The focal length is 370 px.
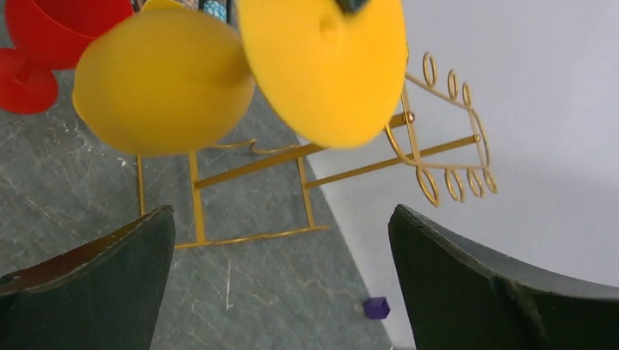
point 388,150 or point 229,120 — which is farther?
point 388,150

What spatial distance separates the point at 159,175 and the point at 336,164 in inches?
15.33

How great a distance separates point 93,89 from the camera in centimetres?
18.1

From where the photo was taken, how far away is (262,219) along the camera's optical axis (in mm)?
615

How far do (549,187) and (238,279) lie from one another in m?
0.506

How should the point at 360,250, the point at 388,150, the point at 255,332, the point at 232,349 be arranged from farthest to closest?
1. the point at 360,250
2. the point at 388,150
3. the point at 255,332
4. the point at 232,349

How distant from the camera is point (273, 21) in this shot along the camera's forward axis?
0.098 m

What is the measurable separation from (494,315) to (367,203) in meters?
0.703

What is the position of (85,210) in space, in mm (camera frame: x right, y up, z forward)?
(-248, -39, 396)

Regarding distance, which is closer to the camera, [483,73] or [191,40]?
[191,40]

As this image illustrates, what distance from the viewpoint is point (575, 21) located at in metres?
0.521

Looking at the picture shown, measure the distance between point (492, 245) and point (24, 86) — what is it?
0.736 m

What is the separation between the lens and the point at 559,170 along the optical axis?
597mm

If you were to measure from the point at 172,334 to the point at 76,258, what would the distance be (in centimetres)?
40.5

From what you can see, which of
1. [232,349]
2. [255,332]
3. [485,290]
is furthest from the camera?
[255,332]

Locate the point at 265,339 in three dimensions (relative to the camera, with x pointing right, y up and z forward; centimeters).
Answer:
(-6.6, -24.4, 55.2)

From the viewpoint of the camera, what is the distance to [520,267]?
0.289 ft

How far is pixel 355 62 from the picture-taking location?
0.400 ft

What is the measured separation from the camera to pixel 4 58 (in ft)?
1.203

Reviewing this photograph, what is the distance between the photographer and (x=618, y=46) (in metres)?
0.511

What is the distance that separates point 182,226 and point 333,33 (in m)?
0.430

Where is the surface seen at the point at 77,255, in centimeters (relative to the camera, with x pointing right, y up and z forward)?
(-5.9, -2.0, 9.0)

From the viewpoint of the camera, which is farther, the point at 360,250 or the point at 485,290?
the point at 360,250
